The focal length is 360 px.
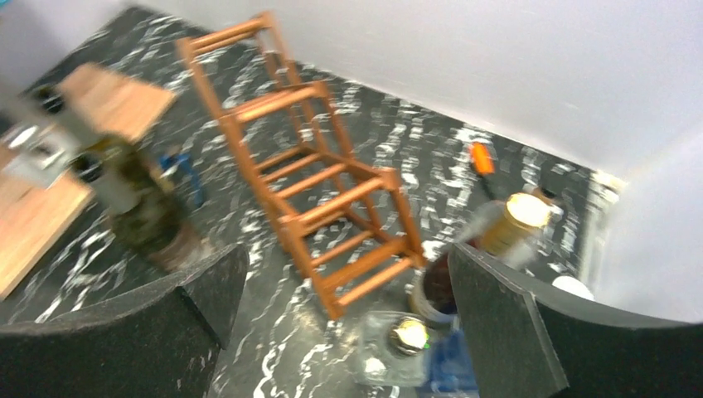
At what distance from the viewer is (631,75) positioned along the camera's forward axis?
528 millimetres

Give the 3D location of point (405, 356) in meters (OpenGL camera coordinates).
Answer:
(0.042, -0.120, -0.280)

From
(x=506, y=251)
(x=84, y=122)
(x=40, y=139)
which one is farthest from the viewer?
(x=40, y=139)

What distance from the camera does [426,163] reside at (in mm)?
678

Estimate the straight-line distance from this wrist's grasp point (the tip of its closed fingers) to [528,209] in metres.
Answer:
0.180

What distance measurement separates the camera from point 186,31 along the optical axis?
0.826m

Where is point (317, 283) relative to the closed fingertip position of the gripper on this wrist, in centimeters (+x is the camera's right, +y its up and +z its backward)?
(-3.3, -6.4, -22.3)

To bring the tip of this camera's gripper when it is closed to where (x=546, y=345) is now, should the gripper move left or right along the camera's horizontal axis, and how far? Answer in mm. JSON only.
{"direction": "right", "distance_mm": 44}

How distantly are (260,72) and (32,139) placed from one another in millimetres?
417

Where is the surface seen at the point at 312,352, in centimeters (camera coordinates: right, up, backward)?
(-5.6, -21.6, -51.7)

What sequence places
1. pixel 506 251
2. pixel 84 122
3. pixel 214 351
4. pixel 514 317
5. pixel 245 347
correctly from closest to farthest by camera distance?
pixel 514 317 < pixel 214 351 < pixel 506 251 < pixel 84 122 < pixel 245 347

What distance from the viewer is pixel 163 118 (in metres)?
0.705

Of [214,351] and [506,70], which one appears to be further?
[506,70]

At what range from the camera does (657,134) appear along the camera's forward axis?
58.2cm

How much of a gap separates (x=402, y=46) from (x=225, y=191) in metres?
0.416

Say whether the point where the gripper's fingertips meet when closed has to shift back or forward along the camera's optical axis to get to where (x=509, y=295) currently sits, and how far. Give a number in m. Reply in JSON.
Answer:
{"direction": "back", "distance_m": 0.056}

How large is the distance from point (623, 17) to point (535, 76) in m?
0.139

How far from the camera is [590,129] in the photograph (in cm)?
63.2

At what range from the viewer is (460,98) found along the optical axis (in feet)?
2.290

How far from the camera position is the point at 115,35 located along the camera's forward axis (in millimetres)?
812

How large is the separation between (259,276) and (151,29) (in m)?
0.661

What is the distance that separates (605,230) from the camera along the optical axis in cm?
65.2

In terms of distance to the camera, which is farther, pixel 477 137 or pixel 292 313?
pixel 477 137

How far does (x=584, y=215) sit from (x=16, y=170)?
1.007 m

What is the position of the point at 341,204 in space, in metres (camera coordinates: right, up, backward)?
(-0.010, -0.002, -0.373)

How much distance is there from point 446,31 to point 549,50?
0.534ft

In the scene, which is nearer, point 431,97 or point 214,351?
point 214,351
